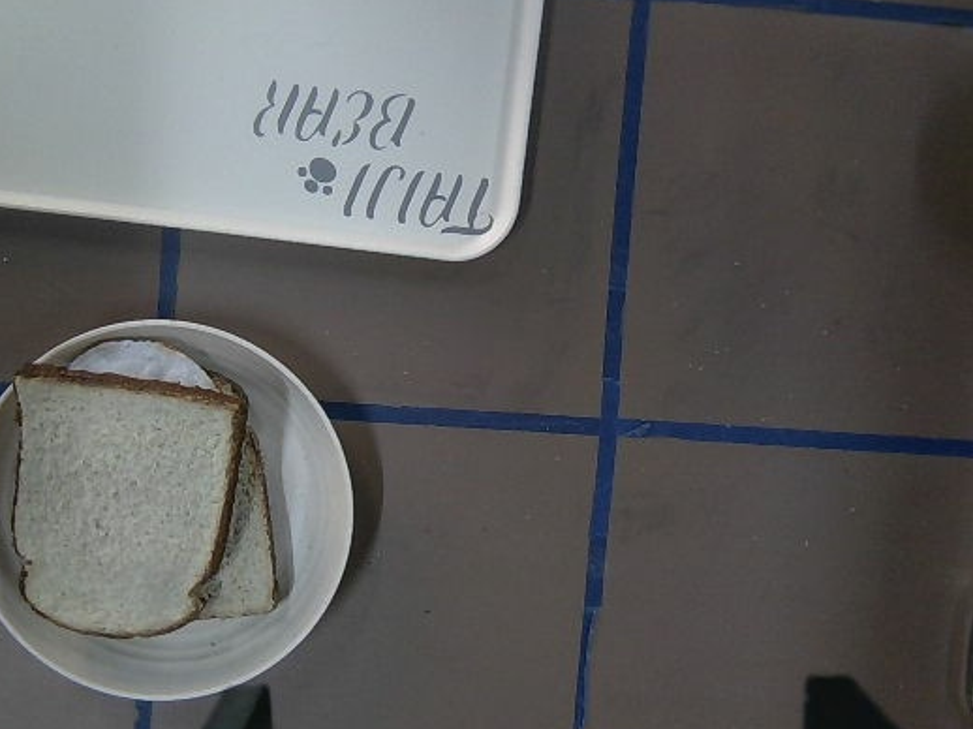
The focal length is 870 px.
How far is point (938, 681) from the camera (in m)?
0.498
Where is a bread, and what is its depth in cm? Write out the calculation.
Position in the image: (128, 461)
Opposite edges: (17, 493), (229, 519)
Apparent span = sqrt((229 - 17)^2 + (519 - 493)^2) = 214 px
Real span ≈ 10.6 cm
Depth = focal length * real span / apparent span = 870 * 10.6 / 214 = 43.1 cm
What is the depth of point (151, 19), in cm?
46.1
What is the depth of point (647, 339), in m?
0.481
